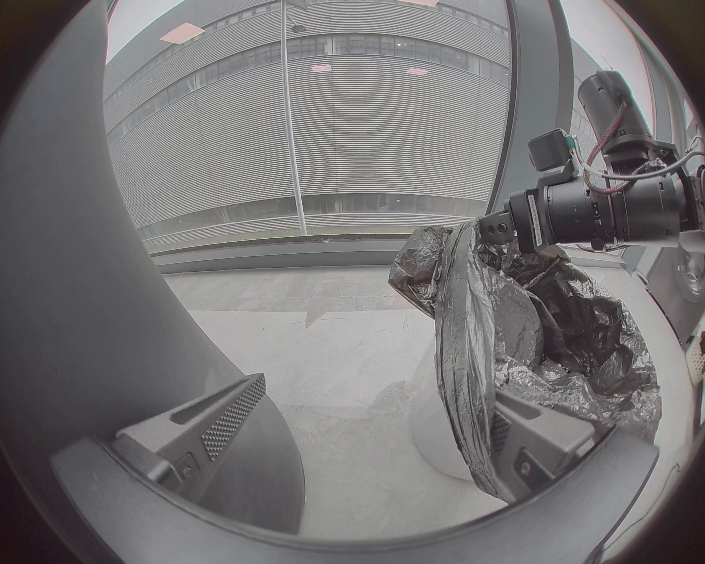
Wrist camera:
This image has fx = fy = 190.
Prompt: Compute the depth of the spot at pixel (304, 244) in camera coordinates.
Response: Close to 54.0 centimetres.

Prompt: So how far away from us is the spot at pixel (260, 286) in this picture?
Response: The depth is 47.2 centimetres.

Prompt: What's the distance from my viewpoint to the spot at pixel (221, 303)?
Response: Somewhere near 42.6 centimetres.

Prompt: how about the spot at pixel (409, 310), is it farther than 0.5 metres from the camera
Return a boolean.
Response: False

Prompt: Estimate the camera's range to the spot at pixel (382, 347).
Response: 34.0 centimetres or so.

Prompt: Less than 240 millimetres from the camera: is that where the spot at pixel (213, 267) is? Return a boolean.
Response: False

